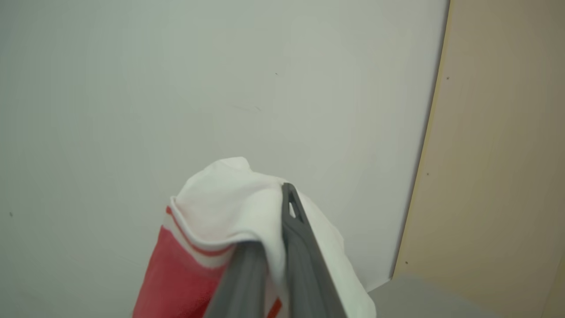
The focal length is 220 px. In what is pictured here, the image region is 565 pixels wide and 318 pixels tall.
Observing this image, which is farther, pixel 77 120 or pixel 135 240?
pixel 135 240

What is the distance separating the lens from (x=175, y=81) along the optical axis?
1.127 feet

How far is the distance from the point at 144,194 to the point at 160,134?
0.104m

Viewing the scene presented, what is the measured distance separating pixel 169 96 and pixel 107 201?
0.193 metres

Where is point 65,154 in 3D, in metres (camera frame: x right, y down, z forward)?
(-0.311, -0.031, 0.294)

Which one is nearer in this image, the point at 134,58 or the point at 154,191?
the point at 134,58

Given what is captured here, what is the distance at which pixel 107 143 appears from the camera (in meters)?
0.317

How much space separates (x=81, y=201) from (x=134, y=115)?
6.04 inches

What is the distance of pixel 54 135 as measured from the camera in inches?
11.15

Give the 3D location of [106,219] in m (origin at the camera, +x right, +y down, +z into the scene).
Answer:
(-0.284, 0.070, 0.337)

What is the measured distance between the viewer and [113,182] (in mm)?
332

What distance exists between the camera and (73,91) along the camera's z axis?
28.4cm

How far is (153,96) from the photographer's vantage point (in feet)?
1.093

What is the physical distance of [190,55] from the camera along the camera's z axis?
0.345 m

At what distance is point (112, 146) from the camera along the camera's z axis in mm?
322

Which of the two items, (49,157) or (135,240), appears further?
(135,240)

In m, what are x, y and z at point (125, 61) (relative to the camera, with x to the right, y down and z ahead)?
(-0.230, -0.168, 0.305)

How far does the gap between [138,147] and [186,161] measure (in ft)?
0.243

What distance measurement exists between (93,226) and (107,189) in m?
0.063

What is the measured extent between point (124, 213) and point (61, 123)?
15.8 centimetres

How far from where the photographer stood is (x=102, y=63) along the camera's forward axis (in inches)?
11.49
